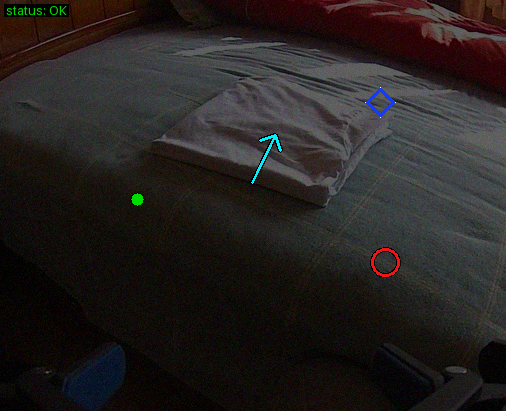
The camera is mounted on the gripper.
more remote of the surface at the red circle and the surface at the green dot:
surface at the green dot
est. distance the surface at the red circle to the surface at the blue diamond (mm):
376
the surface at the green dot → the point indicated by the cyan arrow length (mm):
197
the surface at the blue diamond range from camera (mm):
623
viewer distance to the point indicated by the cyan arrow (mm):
502
